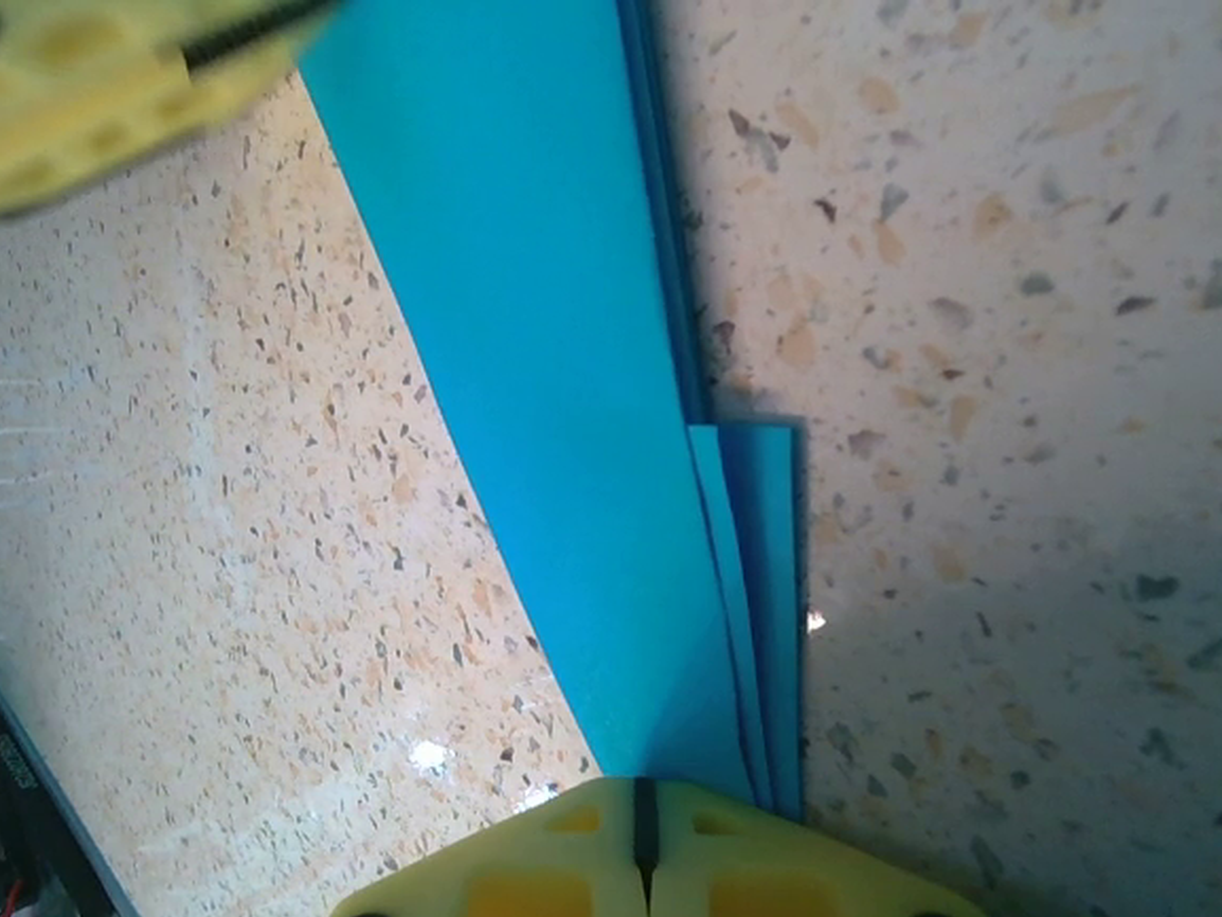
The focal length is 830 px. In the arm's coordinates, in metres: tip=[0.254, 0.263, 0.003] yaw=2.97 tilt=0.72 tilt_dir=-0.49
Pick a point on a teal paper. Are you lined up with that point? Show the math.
Teal paper: at (475, 115)
Where the gripper would land if lowered straight down: (664, 816)
Error right in the image: about -0.022 m
Error up in the image: about 0.076 m
Image right, in the arm's axes = (cos(yaw), sin(yaw)) = (cos(2.97), sin(2.97)) = (-0.985, 0.171)
Image up, in the arm's axes = (-sin(yaw), cos(yaw)) = (-0.171, -0.985)
Move = error right * image right + error up * image up = -0.022 * (-0.985, 0.171) + 0.076 * (-0.171, -0.985) = (0.009, -0.079) m
Target = tip + move = (0.254, 0.263) + (0.009, -0.079) = (0.263, 0.184) m
Length of the move = sqrt(0.009^2 + (-0.079)^2) = 0.080 m
Lined up (within 0.02 m)? 0.080 >= 0.02, so no
